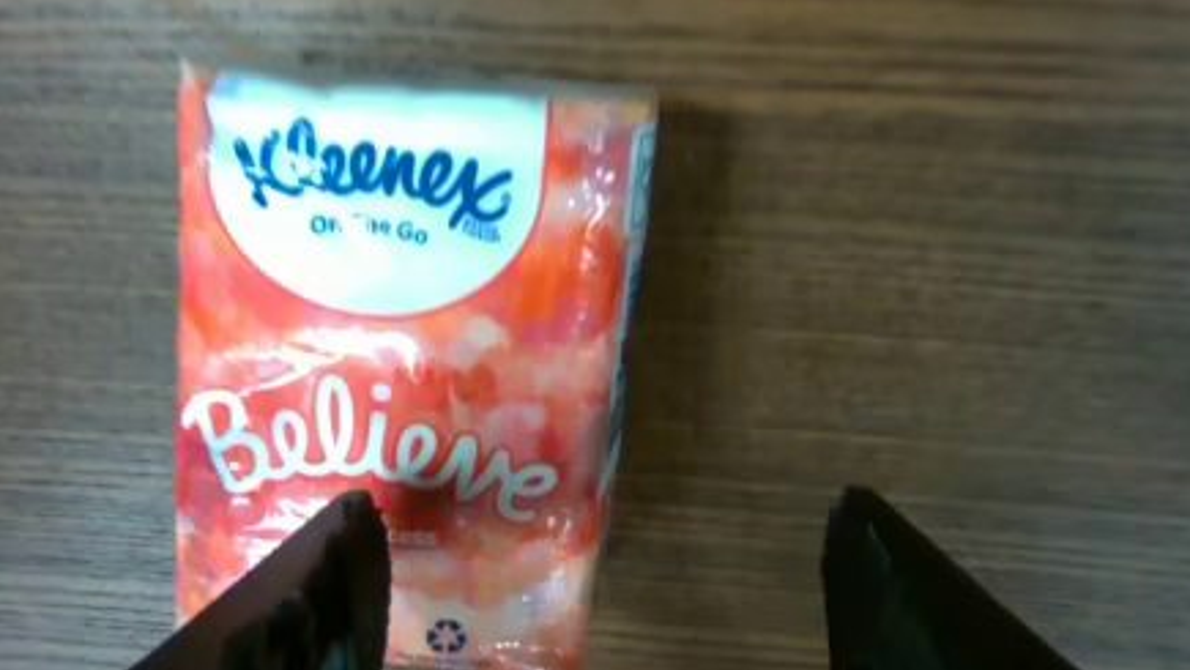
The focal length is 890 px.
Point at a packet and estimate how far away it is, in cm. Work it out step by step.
Position in the image: (411, 231)
Opposite edges: (177, 352), (622, 391)
Apparent span = √((622 - 177)² + (391 - 352)²) = 447 px
Actual span ≈ 5.2 cm
Distance from the camera = focal length × actual span / apparent span = 890 × 5.2 / 447 = 10.4 cm
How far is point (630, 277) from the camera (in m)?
0.101
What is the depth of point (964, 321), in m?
0.124
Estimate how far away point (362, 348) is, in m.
0.100
